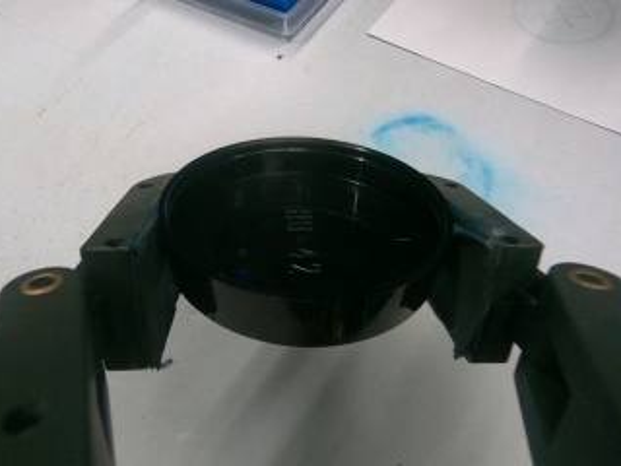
How far does the black lid at (303, 249) lie from the point of view of this shot? Use inches.
3.9 inches
The point at (208, 233) is how far from the camera? Use inches.
3.7 inches
How far into the scene is the point at (484, 99), counting from the camera? Use inches.
6.7 inches
What distance is the point at (468, 447) from the camera at? Use inches.
4.6 inches
